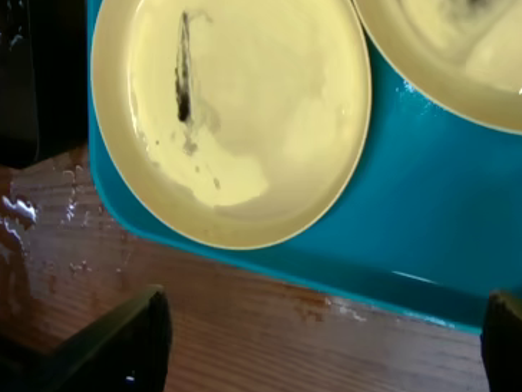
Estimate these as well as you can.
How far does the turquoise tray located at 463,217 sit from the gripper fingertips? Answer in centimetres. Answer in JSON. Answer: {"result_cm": 15.8}
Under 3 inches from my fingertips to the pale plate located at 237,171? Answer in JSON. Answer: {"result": false}
